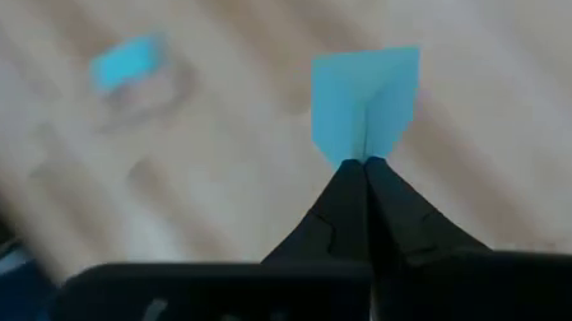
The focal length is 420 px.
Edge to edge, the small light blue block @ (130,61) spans 3 centimeters.
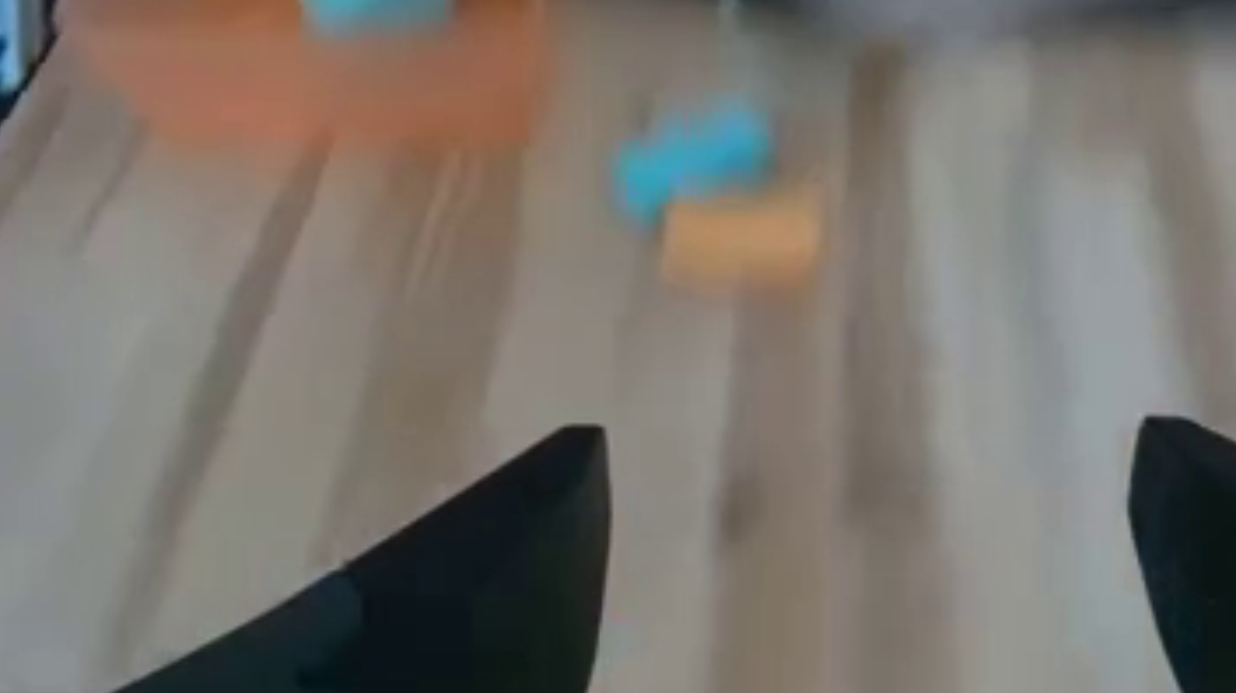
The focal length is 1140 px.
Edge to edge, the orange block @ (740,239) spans 4 centimeters.
